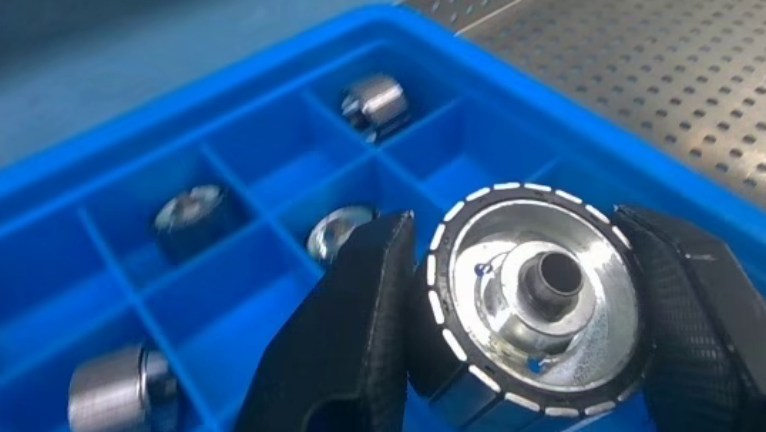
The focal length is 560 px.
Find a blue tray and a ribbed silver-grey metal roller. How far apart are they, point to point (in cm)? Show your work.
Blue tray: pixel (86, 284), depth ≈ 21.6 cm
Ribbed silver-grey metal roller: pixel (528, 345), depth ≈ 8.0 cm
Gap in the image plane ≈ 15.4 cm
Depth gap = 21.6 - 8.0 = 13.6 cm
Total distance = √(gap in the image plane² + depth gap²) = √(15.4² + 13.6²) = 20.5 cm
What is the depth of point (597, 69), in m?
0.338
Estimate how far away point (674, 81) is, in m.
0.329
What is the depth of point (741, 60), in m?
0.343
